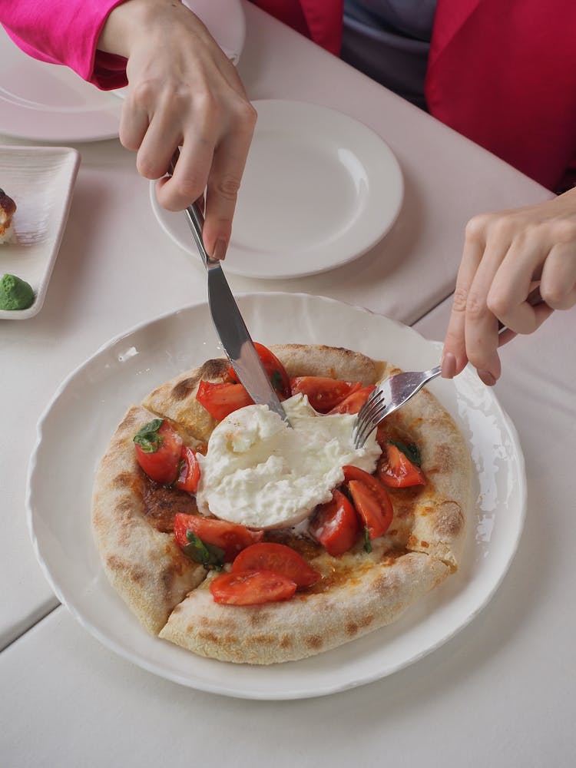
Query: Would the empty white plate at 305,194 make it through a 84 mm-wide passage? Return a boolean.
Result: false
Query: is the pizza at 279,507 over 500 mm wide
Return a boolean.
Result: false
Query: Determine whether the empty white plate at 305,194 or the silver fork at 402,391 is closer to the camera.
Result: the silver fork
